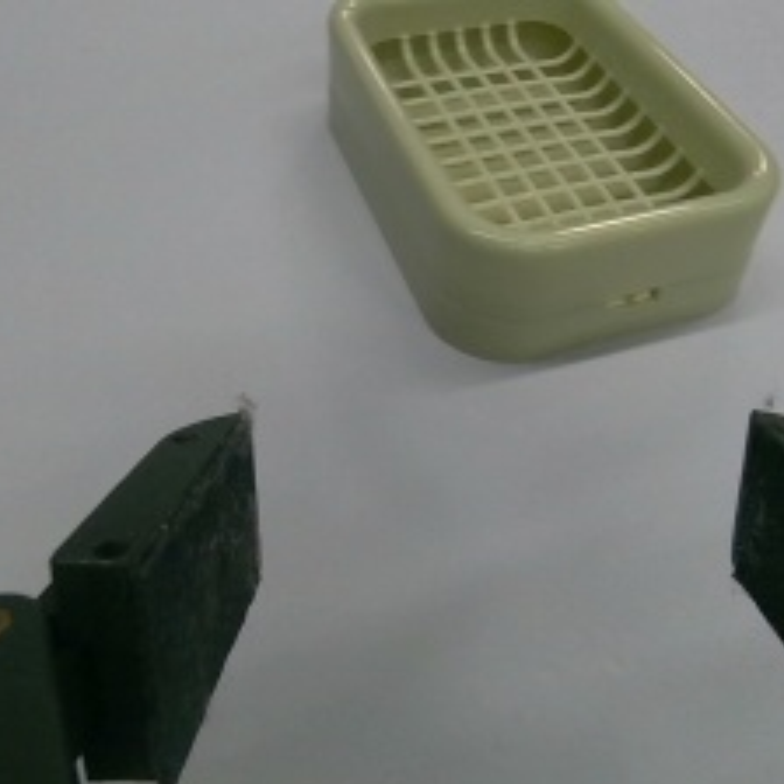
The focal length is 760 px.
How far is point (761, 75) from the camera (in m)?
0.261
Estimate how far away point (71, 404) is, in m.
0.165
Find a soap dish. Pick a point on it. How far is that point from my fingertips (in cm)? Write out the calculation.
Where the fingertips would meet: pixel (485, 470), depth ≈ 11.4 cm
Soap dish: pixel (565, 180), depth ≈ 19.2 cm
Forward = object depth − fingertip depth = 19.2 − 11.4 = 7.8 cm
Right of the fingertips ≈ 2.7 cm
Down from the fingertips ≈ -6.8 cm
Straight-line distance = √(forward² + right² + down²) = √(7.8² + 2.7² + (-6.8)²) = 10.7 cm
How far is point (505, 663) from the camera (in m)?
0.135
